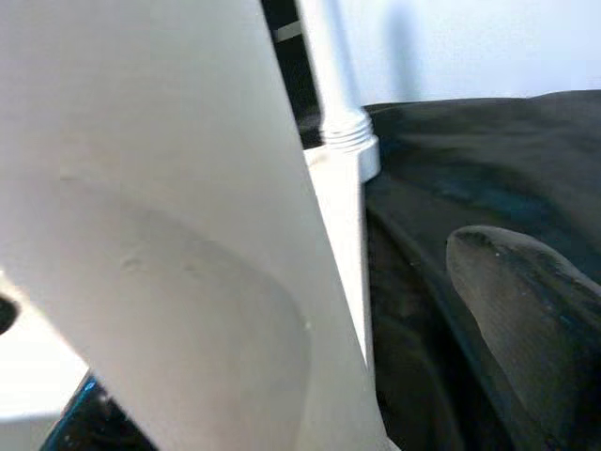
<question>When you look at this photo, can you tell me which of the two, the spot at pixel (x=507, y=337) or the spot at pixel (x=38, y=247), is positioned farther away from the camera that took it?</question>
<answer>the spot at pixel (x=507, y=337)</answer>
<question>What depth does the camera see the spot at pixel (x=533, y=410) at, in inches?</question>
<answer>approximately 2.9 in</answer>
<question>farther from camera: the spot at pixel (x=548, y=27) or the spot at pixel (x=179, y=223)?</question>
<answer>the spot at pixel (x=548, y=27)</answer>
